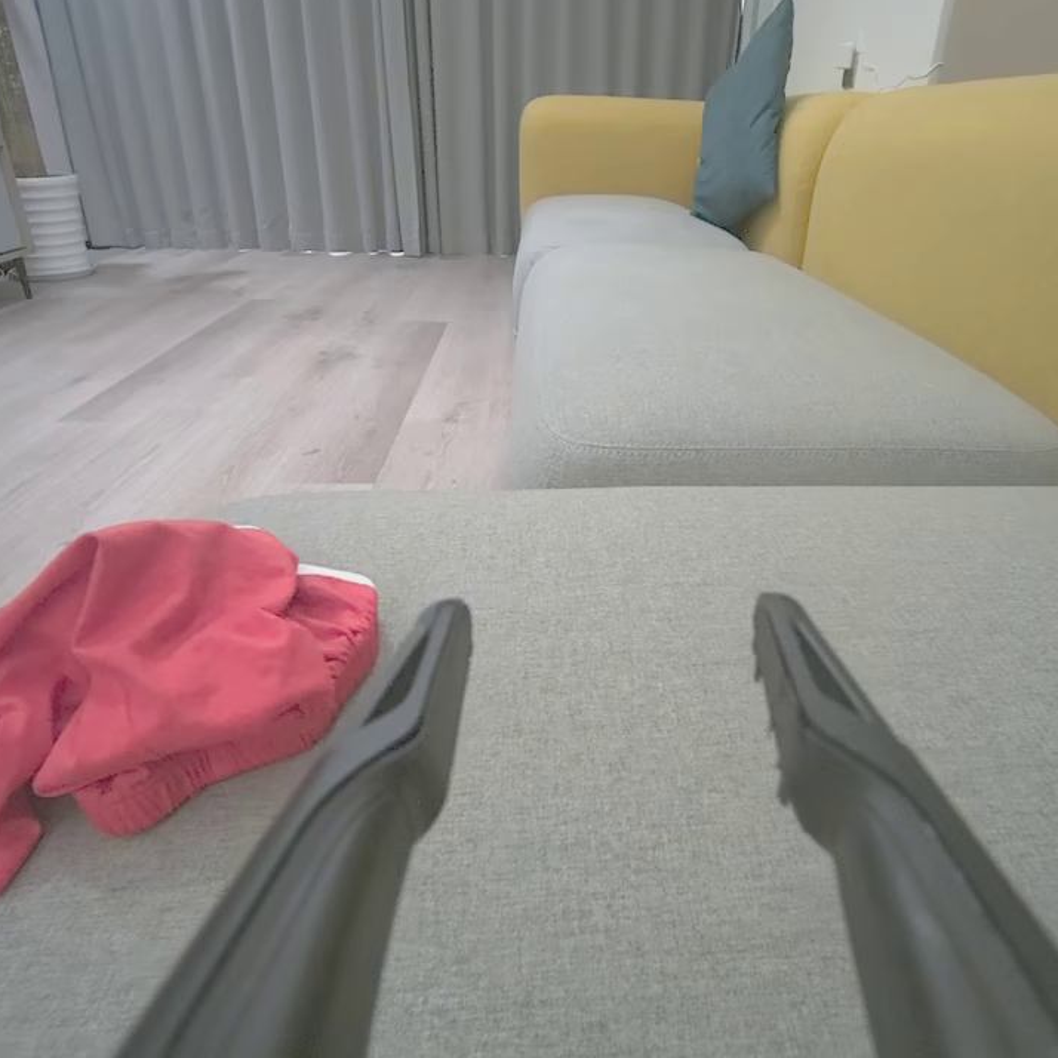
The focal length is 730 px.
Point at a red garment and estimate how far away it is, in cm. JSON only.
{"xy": [163, 670], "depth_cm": 23.0}
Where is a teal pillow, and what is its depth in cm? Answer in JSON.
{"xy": [735, 181], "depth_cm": 179.6}
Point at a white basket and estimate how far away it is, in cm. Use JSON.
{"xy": [51, 193], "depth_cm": 260.7}
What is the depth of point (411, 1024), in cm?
19.2
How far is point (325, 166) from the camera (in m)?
3.30
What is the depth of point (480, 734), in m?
0.28
